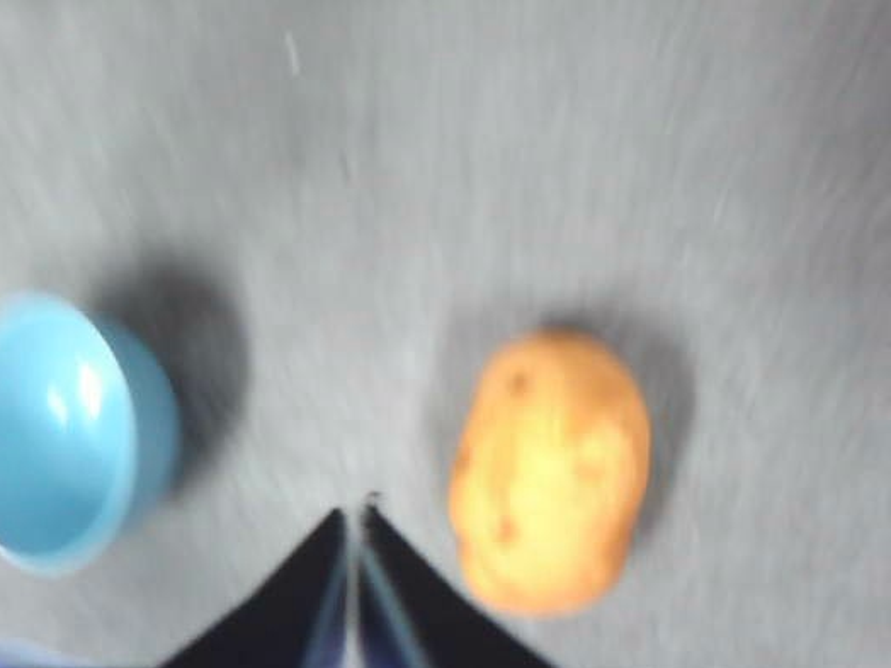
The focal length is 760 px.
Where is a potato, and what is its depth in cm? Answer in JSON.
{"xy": [550, 471], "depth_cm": 23.6}
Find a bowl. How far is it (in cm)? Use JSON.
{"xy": [58, 432], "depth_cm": 40.2}
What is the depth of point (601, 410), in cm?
23.6
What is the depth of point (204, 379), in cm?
36.9
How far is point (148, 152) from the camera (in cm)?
38.9
